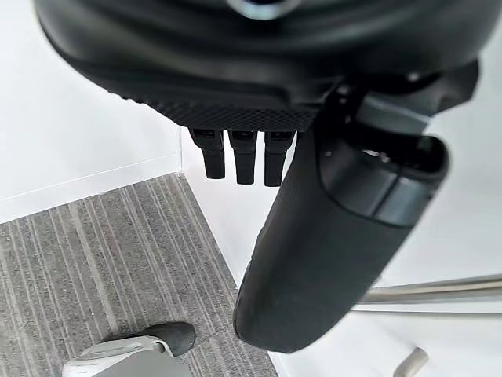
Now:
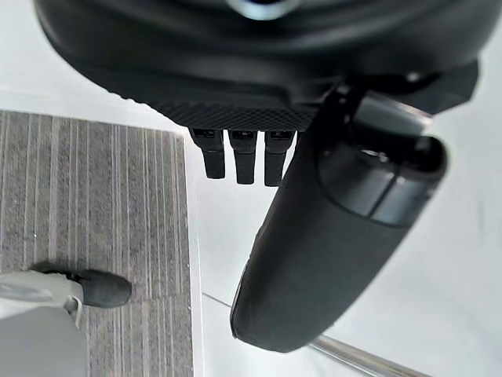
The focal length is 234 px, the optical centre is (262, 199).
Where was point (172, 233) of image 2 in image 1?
[209, 264]
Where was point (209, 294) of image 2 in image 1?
hidden
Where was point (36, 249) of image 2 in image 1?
[98, 325]
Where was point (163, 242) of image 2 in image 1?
[204, 275]
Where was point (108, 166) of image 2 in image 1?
[130, 227]
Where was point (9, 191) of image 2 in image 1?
[57, 283]
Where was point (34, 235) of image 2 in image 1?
[92, 313]
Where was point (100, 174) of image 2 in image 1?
[126, 237]
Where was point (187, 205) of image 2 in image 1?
[213, 232]
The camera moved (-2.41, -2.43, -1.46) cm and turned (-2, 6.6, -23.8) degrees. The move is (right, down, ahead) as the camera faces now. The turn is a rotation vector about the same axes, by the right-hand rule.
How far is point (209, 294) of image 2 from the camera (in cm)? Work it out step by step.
In image 1: hidden, so can't triangulate
Estimated depth ≈ 49.4 cm
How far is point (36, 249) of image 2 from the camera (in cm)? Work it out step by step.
In image 1: (98, 325)
Lens distortion: small
Without the rotation = (98, 325) rotated by (2, -6.6, 23.8) degrees = (17, 238)
Parallax in x = 17 - 36 = -19 px
Pixels from centre = 17 - 262 = -245 px
Depth = (focal length · move right - pixels from centre · move ahead) / parallax = (234 · (-2.41) - (-245) · (-1.46)) / (-19) = (-563.94 - 357.7) / (-19) = -921.64 / (-19) = 48.5 cm
